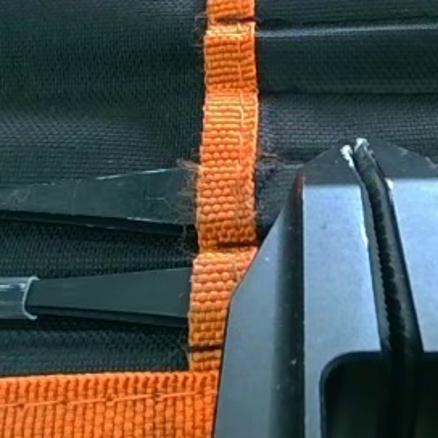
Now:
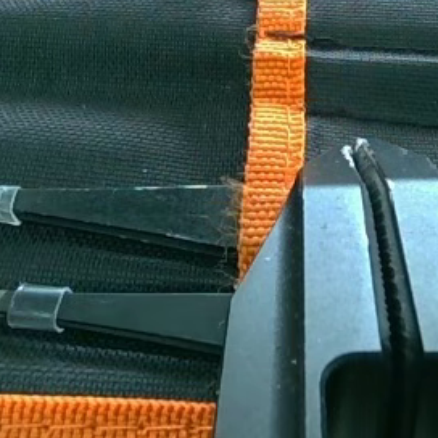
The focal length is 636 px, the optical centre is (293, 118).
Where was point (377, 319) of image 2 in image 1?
on the gripper
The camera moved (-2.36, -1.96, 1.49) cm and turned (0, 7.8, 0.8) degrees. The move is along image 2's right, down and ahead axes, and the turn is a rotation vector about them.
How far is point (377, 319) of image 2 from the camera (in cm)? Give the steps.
Match in image 1: it moves with the camera, so can't triangulate
Depth by eye ≈ 6.1 cm
